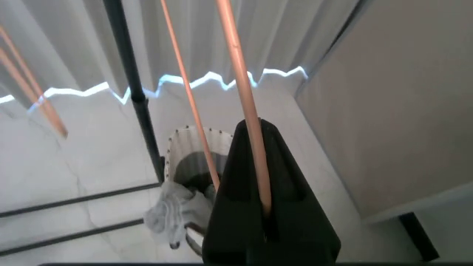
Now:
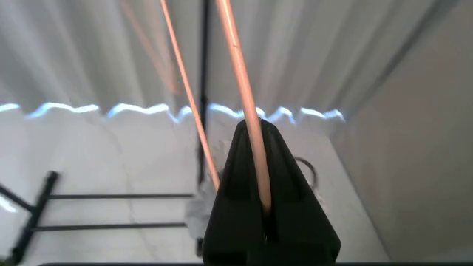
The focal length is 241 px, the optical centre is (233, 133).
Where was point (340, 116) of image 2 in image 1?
[302, 71]
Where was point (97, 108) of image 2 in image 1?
[15, 97]
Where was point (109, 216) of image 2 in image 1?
[61, 226]
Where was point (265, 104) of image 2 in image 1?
[223, 70]
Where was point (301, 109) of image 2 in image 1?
[263, 71]
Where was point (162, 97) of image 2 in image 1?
[100, 74]
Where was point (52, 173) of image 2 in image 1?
out of view
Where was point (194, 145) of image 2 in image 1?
hidden
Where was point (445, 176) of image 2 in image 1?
[410, 133]
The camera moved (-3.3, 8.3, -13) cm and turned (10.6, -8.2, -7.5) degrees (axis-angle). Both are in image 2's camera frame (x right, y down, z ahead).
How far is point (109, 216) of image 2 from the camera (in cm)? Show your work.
Match in image 1: (61, 226)
Lens distortion: small
Corrected for the turn = (61, 226) rotated by (-10.6, 8.2, 7.5) degrees = (84, 248)
Shift in y = 248 - 216 = 32 px
Pixels from centre = 248 - 133 = 115 px
Depth = (focal length × move down - pixels from centre × move ahead) / shift = (241 × 8.3 - 115 × (-13)) / 32 = (2000.3 - (-1495)) / 32 = 3495.3 / 32 = 109.2 cm
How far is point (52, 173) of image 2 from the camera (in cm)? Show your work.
Match in image 1: out of view, so can't triangulate
Depth by eye ≈ 114.7 cm
